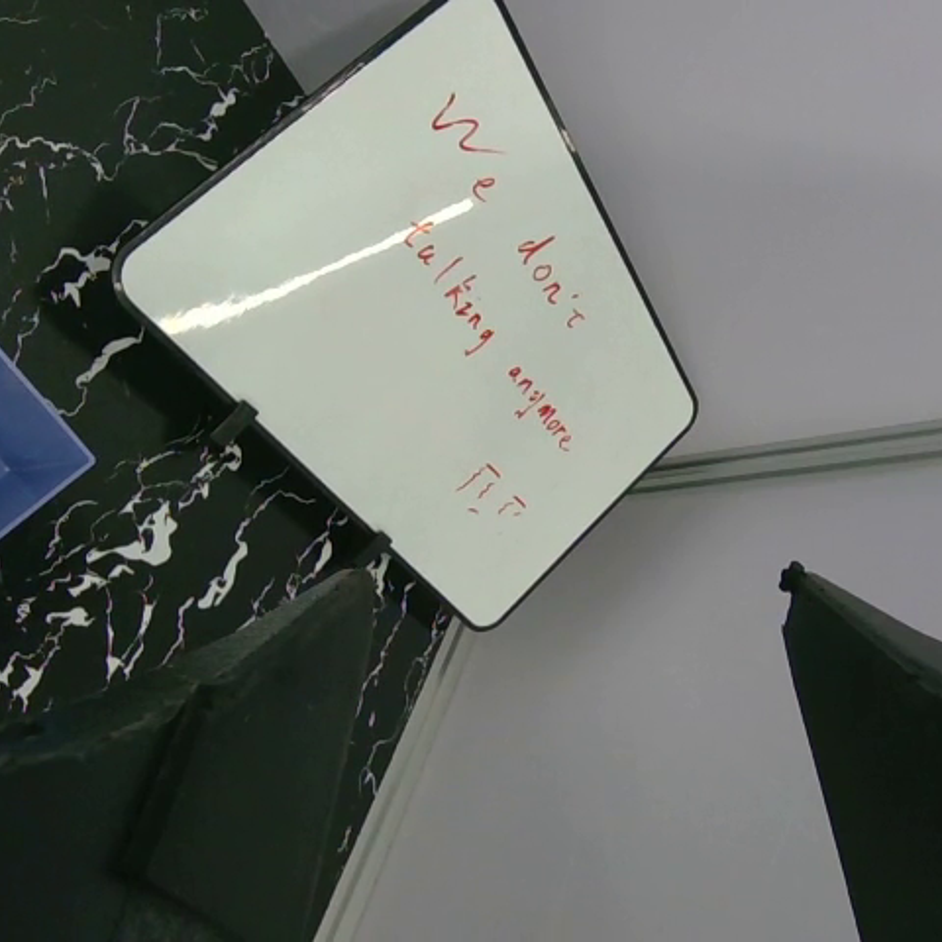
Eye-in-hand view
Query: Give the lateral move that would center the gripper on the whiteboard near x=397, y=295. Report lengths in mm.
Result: Just about 121 mm left.
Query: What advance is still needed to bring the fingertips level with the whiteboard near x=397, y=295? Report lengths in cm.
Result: Around 35.1 cm forward.
